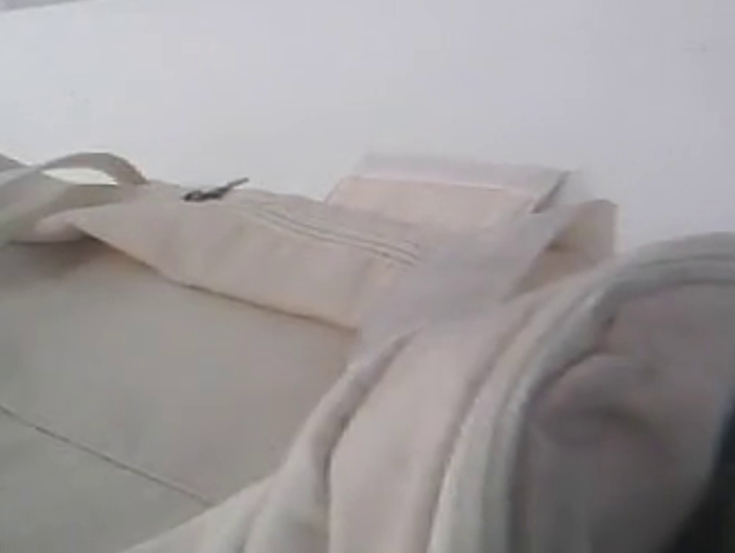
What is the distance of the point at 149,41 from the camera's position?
75.3cm

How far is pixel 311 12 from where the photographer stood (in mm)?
713

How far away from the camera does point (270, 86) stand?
0.660 metres

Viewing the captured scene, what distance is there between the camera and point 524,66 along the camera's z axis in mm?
594

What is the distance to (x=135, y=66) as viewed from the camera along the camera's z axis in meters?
0.733

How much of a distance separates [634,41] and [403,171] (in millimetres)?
141

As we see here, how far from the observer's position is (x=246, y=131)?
2.068ft

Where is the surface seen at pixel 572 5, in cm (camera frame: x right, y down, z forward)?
(11.4, -15.1, 62.2)

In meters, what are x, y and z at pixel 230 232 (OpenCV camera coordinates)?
(-0.052, -0.017, 0.418)

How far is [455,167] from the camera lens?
0.544 m

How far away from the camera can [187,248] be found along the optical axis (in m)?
0.420

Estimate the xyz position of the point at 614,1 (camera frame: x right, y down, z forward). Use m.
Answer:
(0.135, -0.151, 0.613)

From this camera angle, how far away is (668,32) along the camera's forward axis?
57.6 centimetres
